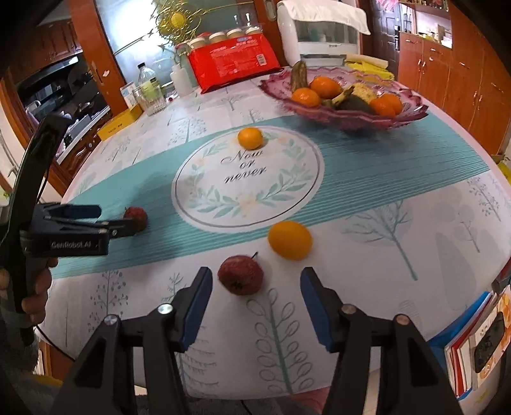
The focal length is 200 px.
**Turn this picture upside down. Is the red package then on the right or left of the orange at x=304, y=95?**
Right.

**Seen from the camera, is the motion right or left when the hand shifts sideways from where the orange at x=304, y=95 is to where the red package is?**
Left.

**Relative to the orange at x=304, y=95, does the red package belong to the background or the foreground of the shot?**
The background.

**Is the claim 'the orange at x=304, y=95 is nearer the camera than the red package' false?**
No.

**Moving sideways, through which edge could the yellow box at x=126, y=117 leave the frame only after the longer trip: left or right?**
Right.

